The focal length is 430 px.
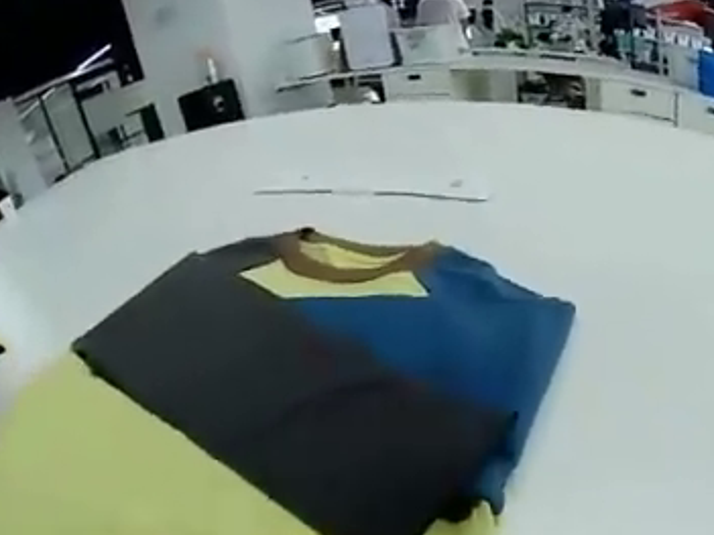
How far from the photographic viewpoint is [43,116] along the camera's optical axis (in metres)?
4.811

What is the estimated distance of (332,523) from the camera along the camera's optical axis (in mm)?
150

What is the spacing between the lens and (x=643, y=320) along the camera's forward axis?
9.08 inches

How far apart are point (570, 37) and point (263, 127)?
5.409m

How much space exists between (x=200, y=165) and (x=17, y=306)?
18.41 inches

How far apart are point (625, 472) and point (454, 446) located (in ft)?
0.268

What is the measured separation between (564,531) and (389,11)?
2.647m

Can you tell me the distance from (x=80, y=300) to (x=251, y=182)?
0.982 feet

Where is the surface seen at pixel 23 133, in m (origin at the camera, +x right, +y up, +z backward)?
(-4.653, 2.271, -4.625)

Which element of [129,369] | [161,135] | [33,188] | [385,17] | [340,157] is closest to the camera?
[129,369]

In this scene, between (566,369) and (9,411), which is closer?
(566,369)

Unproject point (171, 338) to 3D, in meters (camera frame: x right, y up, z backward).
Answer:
(-0.131, -0.047, -0.282)

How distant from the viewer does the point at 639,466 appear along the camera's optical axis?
0.147 m

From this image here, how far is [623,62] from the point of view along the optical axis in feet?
14.174

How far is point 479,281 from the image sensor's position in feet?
0.934

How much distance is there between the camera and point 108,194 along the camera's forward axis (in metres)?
0.864

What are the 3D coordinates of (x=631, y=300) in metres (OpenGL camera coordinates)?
(0.186, -0.012, -0.250)

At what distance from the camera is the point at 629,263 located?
11.34 inches

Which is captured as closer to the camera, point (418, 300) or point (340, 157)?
point (418, 300)

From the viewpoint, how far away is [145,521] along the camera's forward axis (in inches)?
6.26

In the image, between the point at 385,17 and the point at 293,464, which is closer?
the point at 293,464

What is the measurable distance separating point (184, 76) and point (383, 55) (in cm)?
142.3

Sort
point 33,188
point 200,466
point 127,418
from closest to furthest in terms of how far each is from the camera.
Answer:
1. point 200,466
2. point 127,418
3. point 33,188
